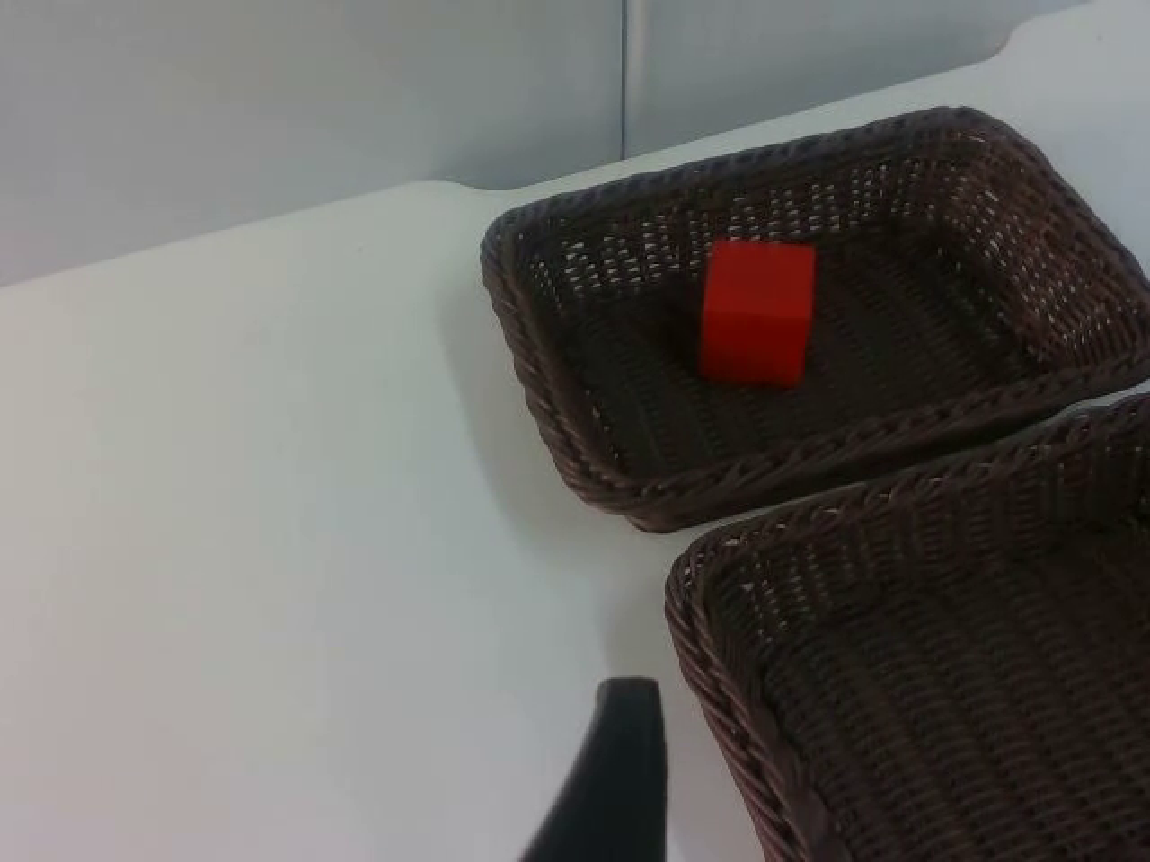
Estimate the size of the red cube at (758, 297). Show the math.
Physical size ≈ 6.6 cm
Edges: (753, 381), (762, 243)
Size in pixels = √((762 − 753)² + (381 − 243)²) = 138 px
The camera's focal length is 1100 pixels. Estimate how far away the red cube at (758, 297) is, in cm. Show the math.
Distance from the camera = focal length × physical size ÷ size in pixels = 1100 × 6.6 ÷ 138 = 52.6 cm
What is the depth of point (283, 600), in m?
0.503
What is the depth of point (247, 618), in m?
0.498
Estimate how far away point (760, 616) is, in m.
0.465
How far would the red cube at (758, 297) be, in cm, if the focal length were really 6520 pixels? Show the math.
Distance from the camera = focal length × physical size ÷ size in pixels = 6520 × 6.6 ÷ 138 = 311.8 cm
